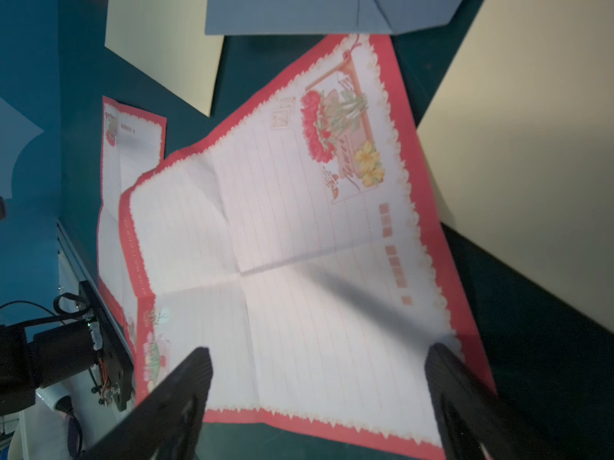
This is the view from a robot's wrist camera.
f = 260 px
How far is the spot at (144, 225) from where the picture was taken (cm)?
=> 25 cm, roughly.
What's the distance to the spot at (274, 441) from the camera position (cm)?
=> 16 cm.
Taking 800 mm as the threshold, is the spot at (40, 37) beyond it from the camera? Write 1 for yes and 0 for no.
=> 0
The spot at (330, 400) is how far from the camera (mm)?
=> It's 131 mm away.
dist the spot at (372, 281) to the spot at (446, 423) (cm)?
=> That's roughly 5 cm.
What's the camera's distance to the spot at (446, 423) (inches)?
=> The spot at (446, 423) sits about 3 in away.
